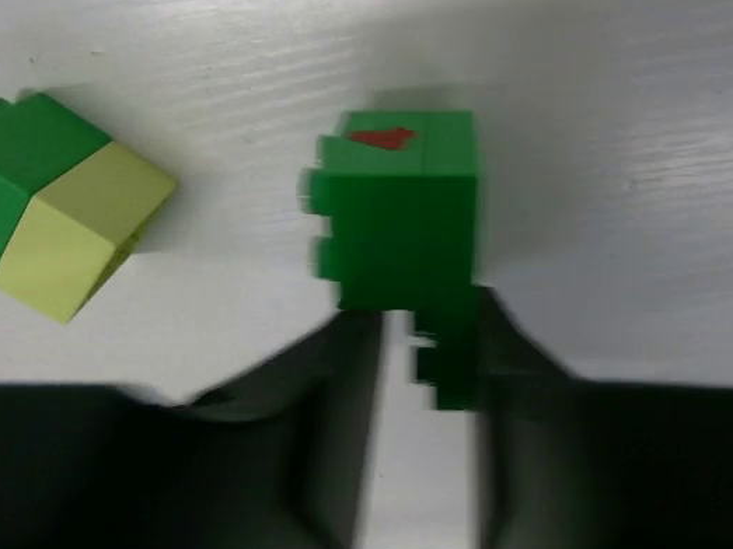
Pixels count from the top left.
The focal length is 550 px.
Trimming the picture from its right side, which would disappear sooner: the long dark green lego at (41, 139) or the small dark green lego at (393, 185)?
Options: the long dark green lego | the small dark green lego
the small dark green lego
Suppose someone pokes the long dark green lego at (41, 139) so it slides left in the picture; does it go away from the centre or toward the centre of the frame?
Options: toward the centre | away from the centre
away from the centre
